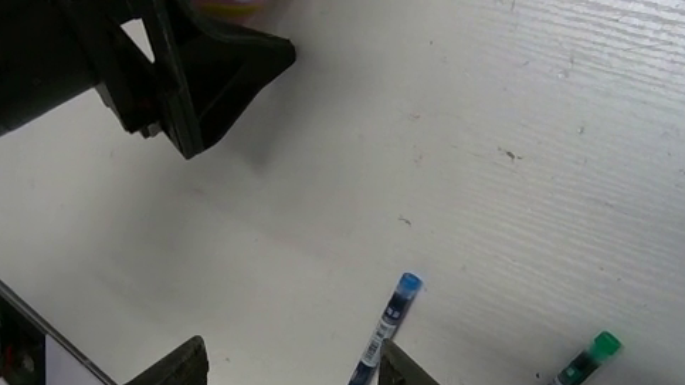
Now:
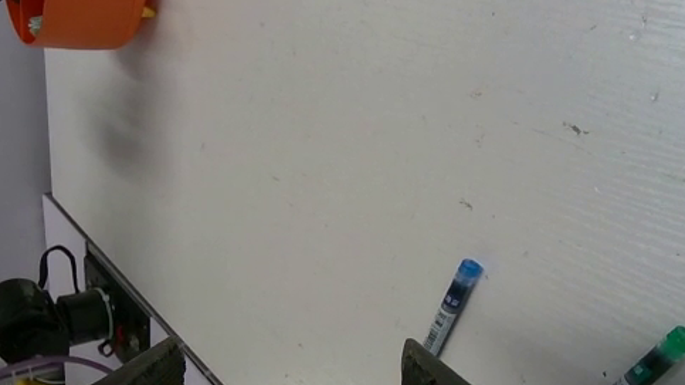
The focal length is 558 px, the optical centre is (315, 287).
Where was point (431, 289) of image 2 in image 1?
[371, 301]
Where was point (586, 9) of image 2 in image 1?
[519, 46]
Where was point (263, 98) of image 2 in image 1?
hidden
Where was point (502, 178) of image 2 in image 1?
[440, 197]
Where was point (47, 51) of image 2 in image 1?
out of view
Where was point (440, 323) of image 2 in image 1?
[381, 334]
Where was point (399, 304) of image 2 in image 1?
[336, 316]
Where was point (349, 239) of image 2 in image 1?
[282, 252]
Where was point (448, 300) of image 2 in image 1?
[389, 312]
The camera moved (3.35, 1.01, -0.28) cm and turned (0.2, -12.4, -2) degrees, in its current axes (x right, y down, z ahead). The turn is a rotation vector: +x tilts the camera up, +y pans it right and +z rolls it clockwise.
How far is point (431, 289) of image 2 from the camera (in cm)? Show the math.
Match in image 1: (371, 301)
Lens distortion: small
With the camera's turn undone = (371, 301) rotated by (-0.2, 12.4, 2) degrees = (497, 308)
Disparity in x = 497 − 431 = 66 px
Pixels from centre = 497 − 315 = 182 px
Depth = (focal length × move right − pixels from centre × move ahead) / disparity = (558 × 3.35 − 182 × (-0.28)) / 66 = (1869.3 − (-50.96)) / 66 = 1920.26 / 66 = 29.1 cm
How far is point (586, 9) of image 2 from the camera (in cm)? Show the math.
Match in image 1: (519, 46)
Lens distortion: small
With the camera's turn undone = (519, 46) rotated by (-0.2, 12.4, 2) degrees = (679, 31)
Disparity in x = 679 − 586 = 93 px
Pixels from centre = 679 − 315 = 364 px
Depth = (focal length × move right − pixels from centre × move ahead) / disparity = (558 × 3.35 − 364 × (-0.28)) / 93 = (1869.3 − (-101.92)) / 93 = 1971.22 / 93 = 21.2 cm
